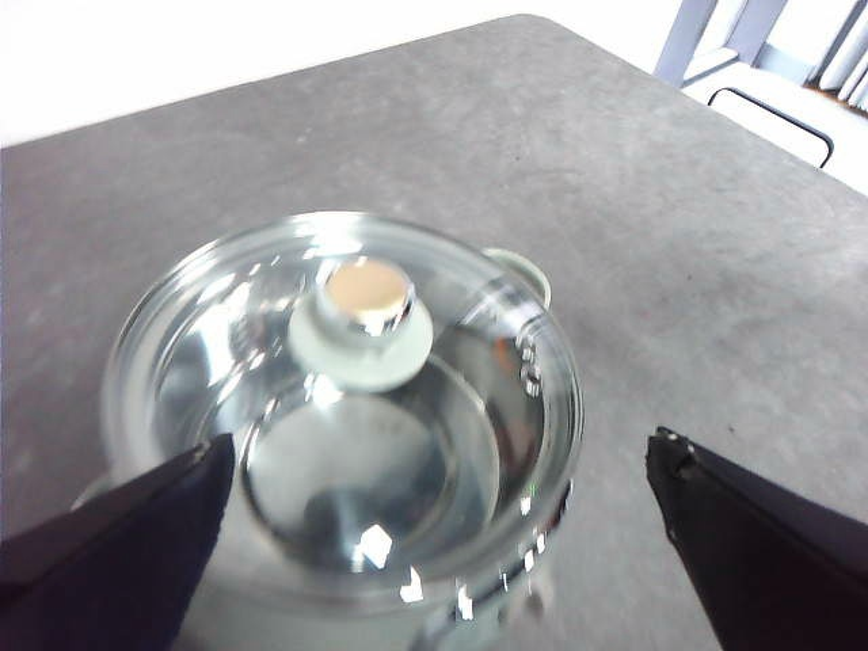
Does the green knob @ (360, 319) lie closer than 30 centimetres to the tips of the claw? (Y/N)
Y
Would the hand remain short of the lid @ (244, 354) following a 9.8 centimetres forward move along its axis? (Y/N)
Y
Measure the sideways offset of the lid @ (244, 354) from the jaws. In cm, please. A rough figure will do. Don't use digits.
Thirteen centimetres left
